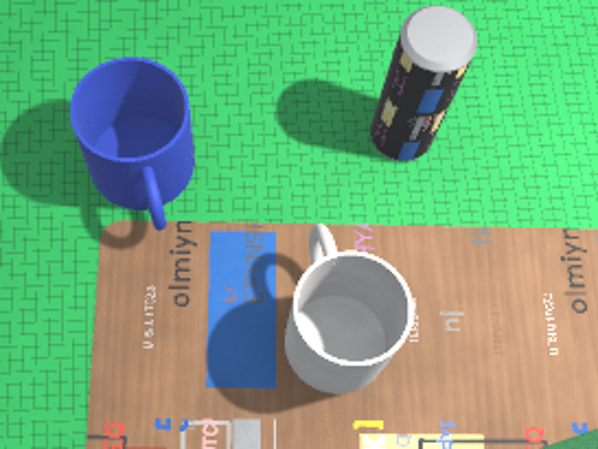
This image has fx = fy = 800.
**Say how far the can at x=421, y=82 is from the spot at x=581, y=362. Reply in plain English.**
Estimated: 25 cm.

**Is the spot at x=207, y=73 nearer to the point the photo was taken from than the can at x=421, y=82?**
no

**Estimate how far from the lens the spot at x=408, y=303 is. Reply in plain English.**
Maybe 53 cm.

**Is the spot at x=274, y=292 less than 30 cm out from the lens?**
no

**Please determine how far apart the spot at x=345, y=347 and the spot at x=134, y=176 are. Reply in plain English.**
~20 cm

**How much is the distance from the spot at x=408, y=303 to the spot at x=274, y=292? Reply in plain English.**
I get 13 cm.

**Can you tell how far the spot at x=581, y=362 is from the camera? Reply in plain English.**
Somewhere near 62 cm.

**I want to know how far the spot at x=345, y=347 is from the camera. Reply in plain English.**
About 61 cm from the camera.

